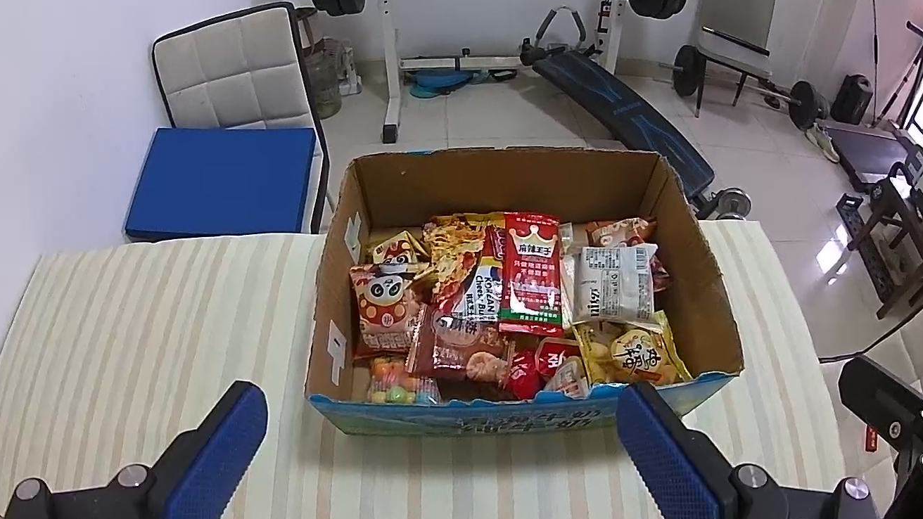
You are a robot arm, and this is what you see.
If the gripper were directly over the panda packet at (384, 316) but should be over the yellow packet at (630, 358), which way should it shift to correct the error, right or left?
right

In a Ken Burns effect going from the panda packet at (384, 316) to the white packet at (613, 284), does the view drift right or left?
right

